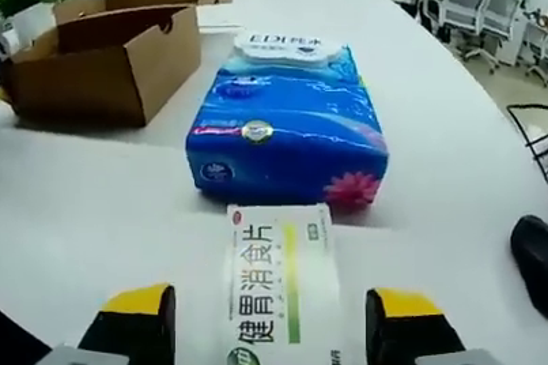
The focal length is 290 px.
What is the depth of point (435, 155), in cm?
25.1
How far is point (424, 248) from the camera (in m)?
0.179
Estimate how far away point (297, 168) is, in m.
0.185
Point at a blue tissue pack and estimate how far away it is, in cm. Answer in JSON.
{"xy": [284, 132], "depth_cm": 18.0}
